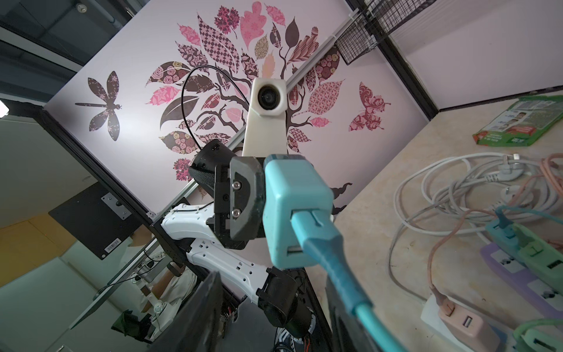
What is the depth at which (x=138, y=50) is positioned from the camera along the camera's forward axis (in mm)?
658

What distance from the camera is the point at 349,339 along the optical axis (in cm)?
7.2

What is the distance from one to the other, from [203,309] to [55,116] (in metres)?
0.922

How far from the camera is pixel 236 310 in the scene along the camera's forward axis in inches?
29.26

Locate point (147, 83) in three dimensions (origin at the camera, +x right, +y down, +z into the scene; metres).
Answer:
(-0.426, -0.266, 0.671)

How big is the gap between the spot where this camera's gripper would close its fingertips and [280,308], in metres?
0.369

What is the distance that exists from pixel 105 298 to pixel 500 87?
4.728 ft

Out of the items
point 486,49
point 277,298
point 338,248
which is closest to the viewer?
point 338,248

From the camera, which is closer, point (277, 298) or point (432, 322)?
point (432, 322)

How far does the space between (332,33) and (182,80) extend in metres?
0.541

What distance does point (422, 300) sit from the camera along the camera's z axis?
33.5 centimetres

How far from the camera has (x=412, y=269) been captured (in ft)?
1.265

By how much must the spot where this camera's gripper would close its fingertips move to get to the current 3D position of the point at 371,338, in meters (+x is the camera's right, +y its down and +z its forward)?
(0.030, -0.004, -0.037)

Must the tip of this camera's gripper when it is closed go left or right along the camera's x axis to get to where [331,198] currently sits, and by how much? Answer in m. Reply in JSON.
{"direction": "right", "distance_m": 0.025}

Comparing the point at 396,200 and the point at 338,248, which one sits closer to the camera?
the point at 338,248

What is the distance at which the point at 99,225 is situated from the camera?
73.2cm

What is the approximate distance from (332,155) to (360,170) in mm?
127

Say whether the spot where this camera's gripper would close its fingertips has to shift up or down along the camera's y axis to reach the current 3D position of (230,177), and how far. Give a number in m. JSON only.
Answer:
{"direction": "up", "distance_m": 0.042}

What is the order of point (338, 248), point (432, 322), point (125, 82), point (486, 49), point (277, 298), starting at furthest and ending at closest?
point (125, 82)
point (486, 49)
point (277, 298)
point (432, 322)
point (338, 248)

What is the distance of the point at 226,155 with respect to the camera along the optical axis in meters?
0.259

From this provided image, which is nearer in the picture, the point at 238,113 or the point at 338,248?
the point at 338,248

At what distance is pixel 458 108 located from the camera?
670 millimetres

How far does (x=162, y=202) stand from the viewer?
71.3 centimetres

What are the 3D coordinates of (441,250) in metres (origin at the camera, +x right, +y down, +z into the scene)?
(0.319, 0.147, 0.373)

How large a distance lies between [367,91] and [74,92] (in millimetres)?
1021

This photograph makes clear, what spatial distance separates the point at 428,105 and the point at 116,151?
1147mm

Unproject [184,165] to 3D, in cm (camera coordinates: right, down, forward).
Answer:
(-32.0, -0.8, 71.0)
